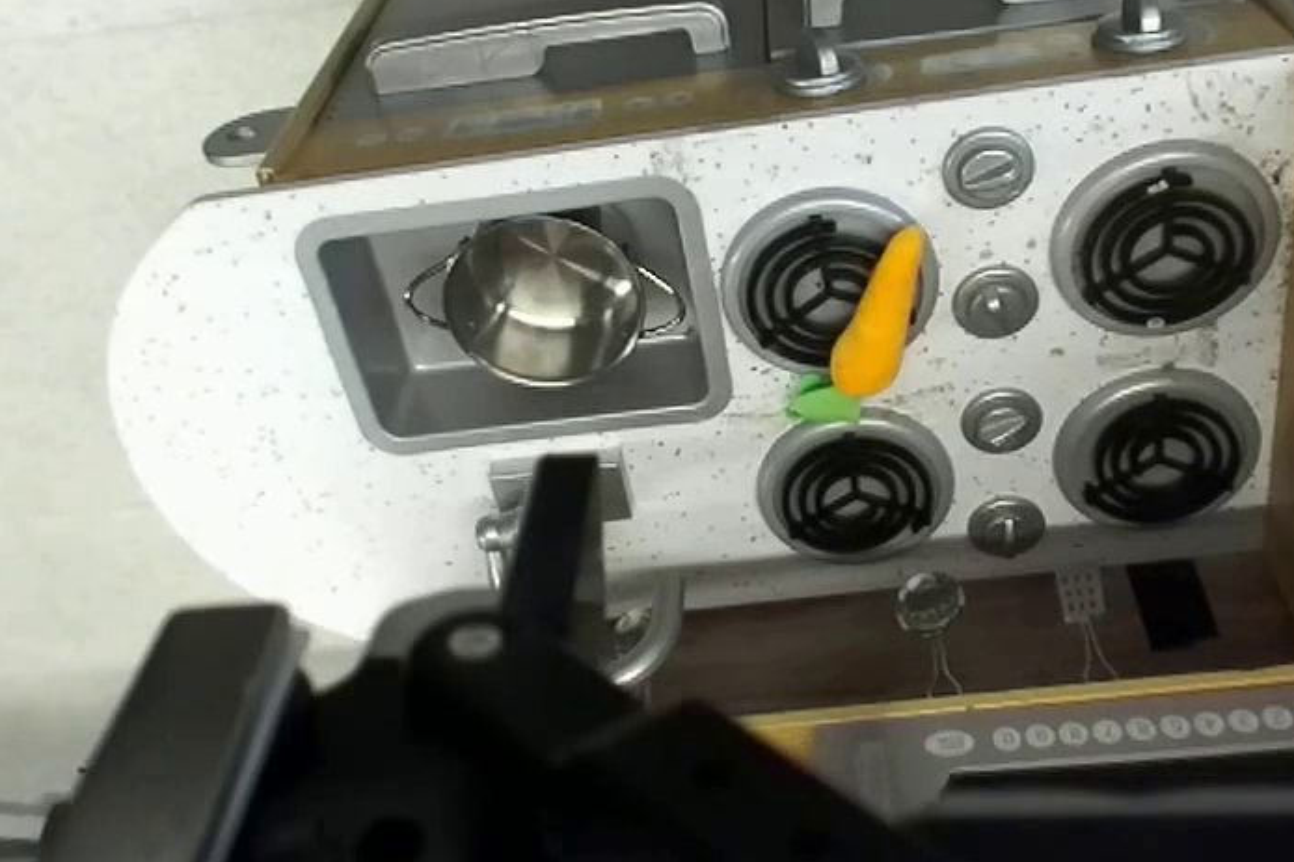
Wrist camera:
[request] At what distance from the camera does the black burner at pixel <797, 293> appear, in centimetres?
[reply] The camera is 85.3 cm from the black burner at pixel <797, 293>.
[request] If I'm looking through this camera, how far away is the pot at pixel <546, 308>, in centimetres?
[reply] 88.9 cm, roughly.
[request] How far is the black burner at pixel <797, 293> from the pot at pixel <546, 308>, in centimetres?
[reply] 16.6 cm
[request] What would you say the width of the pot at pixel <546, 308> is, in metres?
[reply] Probably around 0.127 m.
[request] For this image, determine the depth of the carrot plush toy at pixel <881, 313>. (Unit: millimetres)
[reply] Approximately 843 mm.
